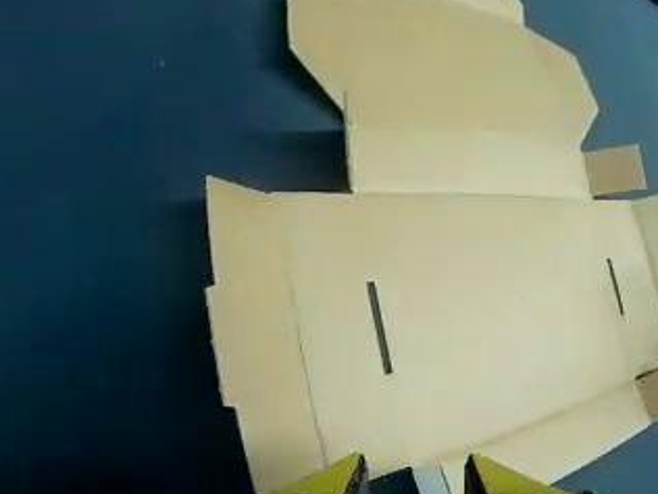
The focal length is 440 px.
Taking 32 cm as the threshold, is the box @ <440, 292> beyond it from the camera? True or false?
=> False
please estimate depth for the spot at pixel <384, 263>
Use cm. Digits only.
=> 22.0
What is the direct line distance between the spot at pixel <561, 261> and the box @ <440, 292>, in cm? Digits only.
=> 10.1
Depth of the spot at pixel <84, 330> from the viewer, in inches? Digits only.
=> 6.6
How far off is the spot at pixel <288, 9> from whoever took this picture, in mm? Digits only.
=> 235
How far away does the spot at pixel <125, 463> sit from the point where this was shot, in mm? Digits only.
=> 155
